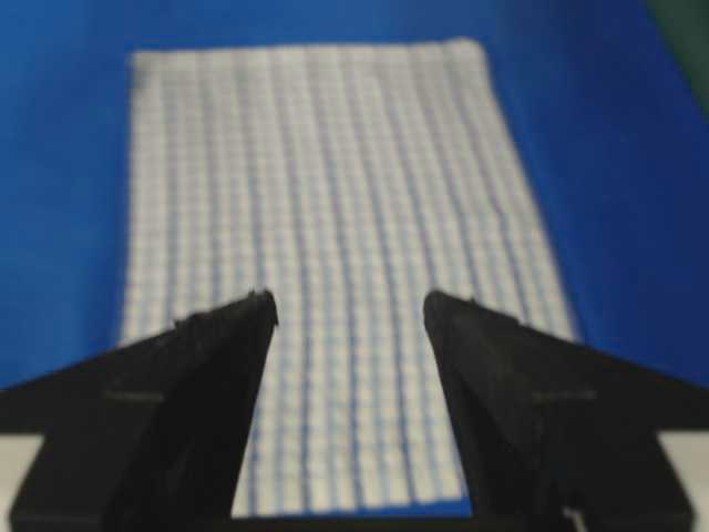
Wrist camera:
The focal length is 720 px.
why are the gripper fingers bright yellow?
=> They aren't yellow, they're black.
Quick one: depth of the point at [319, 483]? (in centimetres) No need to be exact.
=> 37cm.
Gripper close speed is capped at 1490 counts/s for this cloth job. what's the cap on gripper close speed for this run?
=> The gripper close speed is capped at 1490 counts/s.
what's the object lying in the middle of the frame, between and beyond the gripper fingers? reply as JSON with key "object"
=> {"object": "striped cloth"}
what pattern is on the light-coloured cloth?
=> Blue stripes
